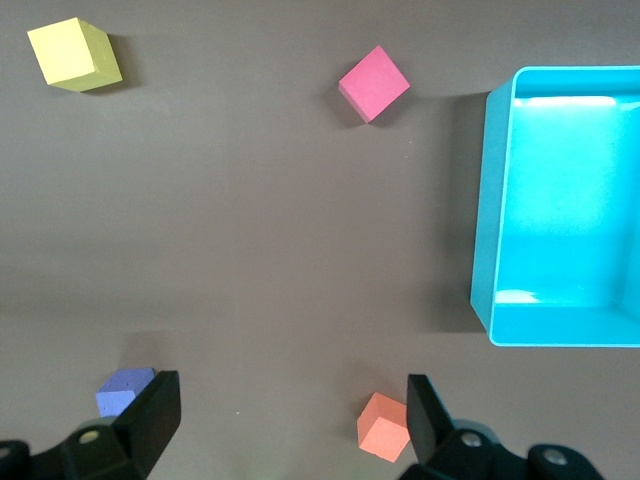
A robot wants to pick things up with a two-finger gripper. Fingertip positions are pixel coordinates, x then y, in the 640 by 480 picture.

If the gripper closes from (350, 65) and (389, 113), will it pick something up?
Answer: Yes

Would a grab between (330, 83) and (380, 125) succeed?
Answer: Yes

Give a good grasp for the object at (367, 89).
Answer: [[347, 110], [398, 64]]

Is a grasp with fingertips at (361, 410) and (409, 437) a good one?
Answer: Yes

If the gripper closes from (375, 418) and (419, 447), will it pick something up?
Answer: No

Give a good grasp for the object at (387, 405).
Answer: [[357, 415], [408, 438]]

